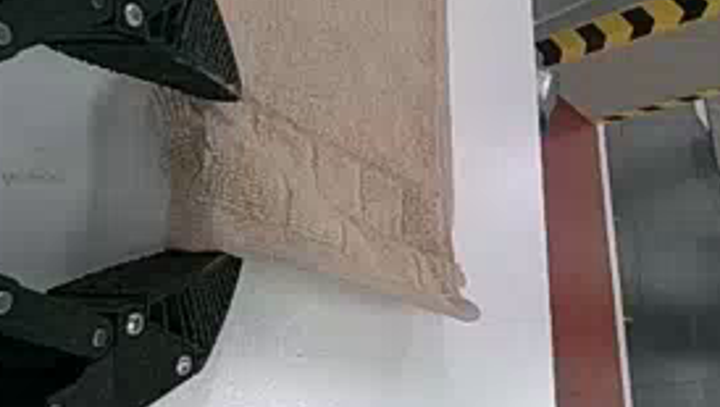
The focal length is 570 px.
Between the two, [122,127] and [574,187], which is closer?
[122,127]

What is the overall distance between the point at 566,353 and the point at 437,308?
2.176 meters

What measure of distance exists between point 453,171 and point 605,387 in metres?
2.516

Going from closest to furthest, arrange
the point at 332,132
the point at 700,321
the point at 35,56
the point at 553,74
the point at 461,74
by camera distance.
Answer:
the point at 35,56 < the point at 332,132 < the point at 461,74 < the point at 553,74 < the point at 700,321

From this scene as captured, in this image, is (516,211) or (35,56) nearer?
(35,56)

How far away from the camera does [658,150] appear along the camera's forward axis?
3.939 meters

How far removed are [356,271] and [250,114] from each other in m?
0.078

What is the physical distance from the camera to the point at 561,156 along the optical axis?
2.545 metres

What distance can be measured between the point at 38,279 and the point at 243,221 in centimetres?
6.2

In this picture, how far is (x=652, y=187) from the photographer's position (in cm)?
368.3

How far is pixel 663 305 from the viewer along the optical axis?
335.1 centimetres

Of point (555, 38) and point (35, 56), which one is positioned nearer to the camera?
point (35, 56)

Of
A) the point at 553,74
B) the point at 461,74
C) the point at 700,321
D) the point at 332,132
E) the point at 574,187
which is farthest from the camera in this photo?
the point at 700,321

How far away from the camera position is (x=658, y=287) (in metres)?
3.328

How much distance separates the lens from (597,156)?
2921 mm

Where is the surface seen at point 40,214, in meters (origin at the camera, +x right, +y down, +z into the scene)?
(-0.088, 0.002, 0.173)

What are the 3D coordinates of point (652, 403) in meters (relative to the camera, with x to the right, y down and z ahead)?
(1.556, 1.068, 2.905)

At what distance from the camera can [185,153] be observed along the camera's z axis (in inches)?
7.97

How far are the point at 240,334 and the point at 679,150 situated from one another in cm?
509.1

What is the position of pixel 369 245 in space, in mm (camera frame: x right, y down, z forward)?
(5, 18, 256)

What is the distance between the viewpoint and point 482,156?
1.176 feet

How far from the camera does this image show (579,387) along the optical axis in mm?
2259

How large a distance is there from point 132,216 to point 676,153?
4.944 metres
